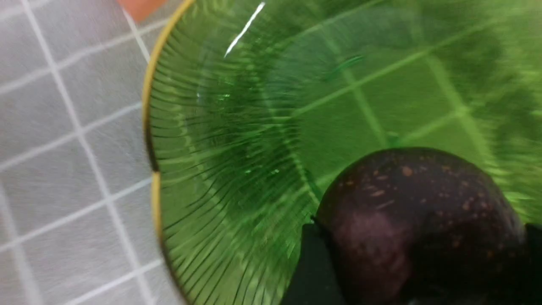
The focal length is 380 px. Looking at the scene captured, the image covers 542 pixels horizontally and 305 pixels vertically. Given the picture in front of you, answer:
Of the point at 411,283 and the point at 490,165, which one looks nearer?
the point at 411,283

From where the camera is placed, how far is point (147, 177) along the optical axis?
20.9 centimetres

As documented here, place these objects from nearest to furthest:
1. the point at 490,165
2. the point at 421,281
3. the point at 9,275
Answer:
the point at 421,281
the point at 9,275
the point at 490,165

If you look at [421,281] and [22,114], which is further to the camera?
[22,114]

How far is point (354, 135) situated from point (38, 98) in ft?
0.59

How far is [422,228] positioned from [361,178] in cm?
2.1

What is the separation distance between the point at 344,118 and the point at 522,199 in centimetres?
11.2

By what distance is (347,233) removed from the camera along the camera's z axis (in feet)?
0.33

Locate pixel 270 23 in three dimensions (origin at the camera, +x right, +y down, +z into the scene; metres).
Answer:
(-0.002, -0.078, 0.223)

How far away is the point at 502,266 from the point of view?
3.62 inches

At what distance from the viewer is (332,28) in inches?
9.10

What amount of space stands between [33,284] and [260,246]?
117 millimetres

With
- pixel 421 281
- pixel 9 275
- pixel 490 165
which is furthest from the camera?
pixel 490 165

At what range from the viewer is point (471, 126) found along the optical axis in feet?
0.75

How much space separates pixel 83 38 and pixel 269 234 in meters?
0.15

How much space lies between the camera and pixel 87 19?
0.22 meters

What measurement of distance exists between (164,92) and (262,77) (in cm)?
6.3

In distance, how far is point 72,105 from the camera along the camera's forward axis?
213mm

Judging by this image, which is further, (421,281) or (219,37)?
(219,37)

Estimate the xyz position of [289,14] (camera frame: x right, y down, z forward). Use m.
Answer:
(0.010, -0.084, 0.225)

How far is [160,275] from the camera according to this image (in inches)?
7.87

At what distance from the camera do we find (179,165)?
18.9 cm

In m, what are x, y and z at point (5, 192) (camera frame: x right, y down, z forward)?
(-0.141, 0.019, 0.202)
